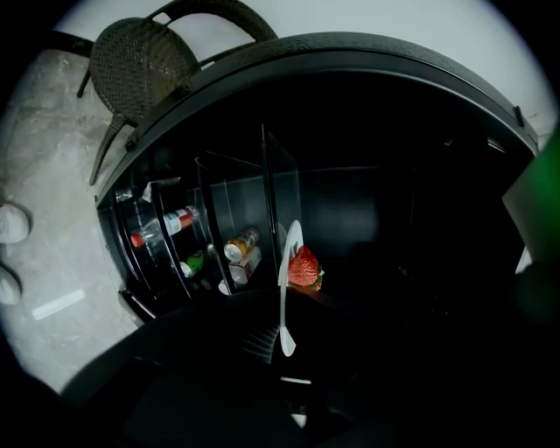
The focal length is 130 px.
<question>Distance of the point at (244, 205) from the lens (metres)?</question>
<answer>0.380</answer>
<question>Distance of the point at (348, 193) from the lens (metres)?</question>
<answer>0.312</answer>
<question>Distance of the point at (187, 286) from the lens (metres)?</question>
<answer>0.224</answer>
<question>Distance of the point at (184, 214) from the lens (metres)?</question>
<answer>0.363</answer>
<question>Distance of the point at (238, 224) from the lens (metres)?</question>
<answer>0.398</answer>
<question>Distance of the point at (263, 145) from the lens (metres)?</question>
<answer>0.093</answer>
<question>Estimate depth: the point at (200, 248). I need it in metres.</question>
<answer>0.456</answer>
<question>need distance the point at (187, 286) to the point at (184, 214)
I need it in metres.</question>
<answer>0.238</answer>
